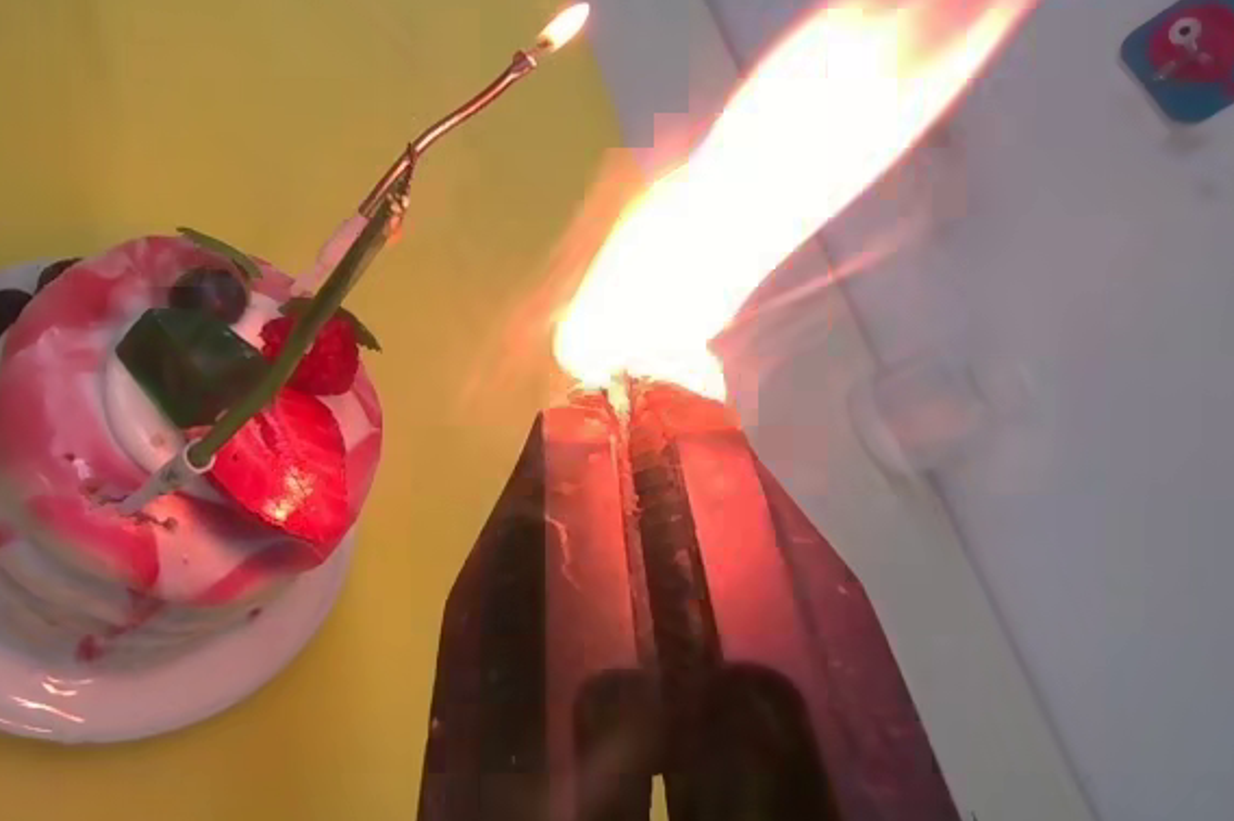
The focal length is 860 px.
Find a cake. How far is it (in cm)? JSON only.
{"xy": [59, 431], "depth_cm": 15.7}
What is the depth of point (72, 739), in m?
0.179
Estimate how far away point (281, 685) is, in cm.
21.5
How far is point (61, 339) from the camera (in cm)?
16.3
